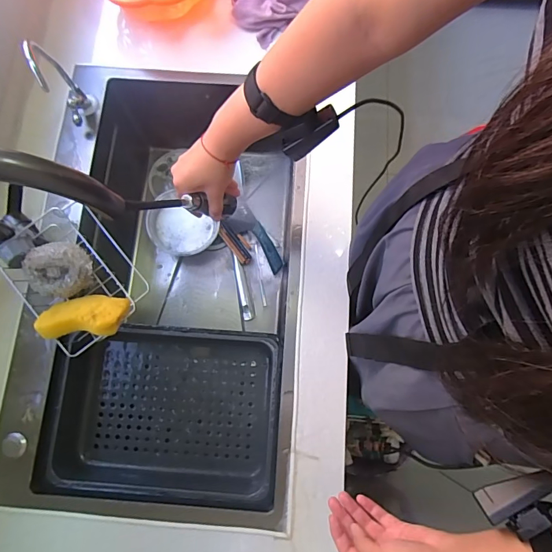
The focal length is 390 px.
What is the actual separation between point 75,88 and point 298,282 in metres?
0.498

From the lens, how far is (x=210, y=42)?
29.99 inches

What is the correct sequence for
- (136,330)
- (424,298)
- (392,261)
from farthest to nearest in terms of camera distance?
(136,330) > (392,261) > (424,298)

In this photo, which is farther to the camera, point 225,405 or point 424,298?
point 225,405

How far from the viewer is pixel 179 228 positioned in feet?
2.700

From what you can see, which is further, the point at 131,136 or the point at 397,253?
the point at 131,136

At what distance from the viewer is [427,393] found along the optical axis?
36.4 cm

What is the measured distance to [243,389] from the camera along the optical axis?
67.4cm

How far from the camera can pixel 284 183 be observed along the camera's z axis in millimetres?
885

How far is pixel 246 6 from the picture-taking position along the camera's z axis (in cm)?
70.9

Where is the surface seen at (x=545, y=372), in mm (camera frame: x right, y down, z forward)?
(121, 44, 177)

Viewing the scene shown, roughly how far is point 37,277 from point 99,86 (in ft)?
1.339

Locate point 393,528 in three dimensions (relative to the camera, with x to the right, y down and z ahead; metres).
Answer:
(0.137, 0.293, 0.455)

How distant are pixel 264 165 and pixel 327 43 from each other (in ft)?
1.872

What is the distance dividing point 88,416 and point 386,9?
0.694m

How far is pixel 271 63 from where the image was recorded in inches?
15.02

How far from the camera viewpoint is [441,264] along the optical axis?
315 mm

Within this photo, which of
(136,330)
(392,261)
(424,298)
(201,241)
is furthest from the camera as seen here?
(201,241)

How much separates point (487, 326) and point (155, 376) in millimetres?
557

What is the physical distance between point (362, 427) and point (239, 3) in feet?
3.316

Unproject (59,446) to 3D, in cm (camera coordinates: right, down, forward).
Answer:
(-35.0, 27.5, 63.3)

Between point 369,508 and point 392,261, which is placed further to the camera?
point 369,508

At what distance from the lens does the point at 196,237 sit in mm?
815
